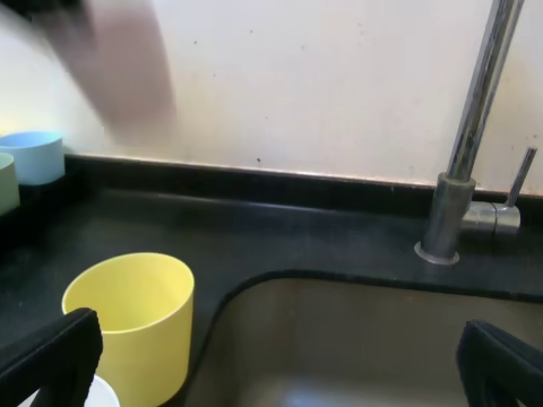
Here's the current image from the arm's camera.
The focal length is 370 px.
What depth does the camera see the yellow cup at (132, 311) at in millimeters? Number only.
267
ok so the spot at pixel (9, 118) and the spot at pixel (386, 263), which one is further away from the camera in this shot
spot at pixel (9, 118)
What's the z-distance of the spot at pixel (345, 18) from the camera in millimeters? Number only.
407
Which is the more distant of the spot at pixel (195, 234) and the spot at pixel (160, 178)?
spot at pixel (160, 178)
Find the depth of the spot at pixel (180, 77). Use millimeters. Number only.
463
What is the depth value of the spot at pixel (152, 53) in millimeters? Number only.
455
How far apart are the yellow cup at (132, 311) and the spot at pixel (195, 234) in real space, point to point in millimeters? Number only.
173
